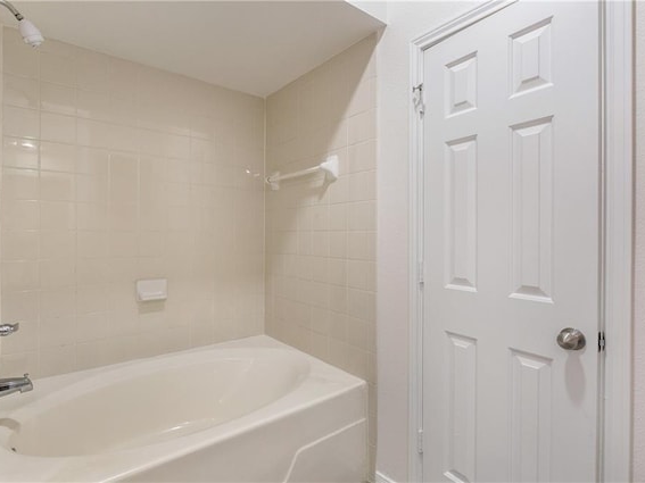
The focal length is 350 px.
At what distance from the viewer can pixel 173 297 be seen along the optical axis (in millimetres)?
2091

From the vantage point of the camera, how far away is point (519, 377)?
122 cm

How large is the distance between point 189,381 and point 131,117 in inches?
59.2

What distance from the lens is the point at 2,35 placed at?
5.23 feet

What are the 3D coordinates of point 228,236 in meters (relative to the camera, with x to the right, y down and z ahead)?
(-0.63, -0.03, 2.32)

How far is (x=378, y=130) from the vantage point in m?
1.70

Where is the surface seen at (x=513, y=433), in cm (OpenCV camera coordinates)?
(65, 66, 123)

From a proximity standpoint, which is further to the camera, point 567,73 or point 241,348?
point 241,348

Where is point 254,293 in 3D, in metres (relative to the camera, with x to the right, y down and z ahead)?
(-0.48, 0.36, 2.45)

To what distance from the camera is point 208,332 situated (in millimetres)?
2232

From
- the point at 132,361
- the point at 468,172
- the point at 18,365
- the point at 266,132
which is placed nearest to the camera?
the point at 468,172

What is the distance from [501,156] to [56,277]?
81.7 inches

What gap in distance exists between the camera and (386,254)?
1671 millimetres

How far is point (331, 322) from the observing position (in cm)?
195

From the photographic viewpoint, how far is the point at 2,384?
3.91ft

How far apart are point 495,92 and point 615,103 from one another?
36 cm

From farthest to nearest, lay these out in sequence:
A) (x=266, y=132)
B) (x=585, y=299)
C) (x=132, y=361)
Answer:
(x=266, y=132), (x=132, y=361), (x=585, y=299)

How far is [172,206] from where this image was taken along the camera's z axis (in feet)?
6.80

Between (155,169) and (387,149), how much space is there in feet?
4.33

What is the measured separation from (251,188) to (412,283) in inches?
53.8

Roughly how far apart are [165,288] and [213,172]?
0.78 metres

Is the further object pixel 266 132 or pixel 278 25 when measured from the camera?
pixel 266 132

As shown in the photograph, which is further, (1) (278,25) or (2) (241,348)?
(2) (241,348)
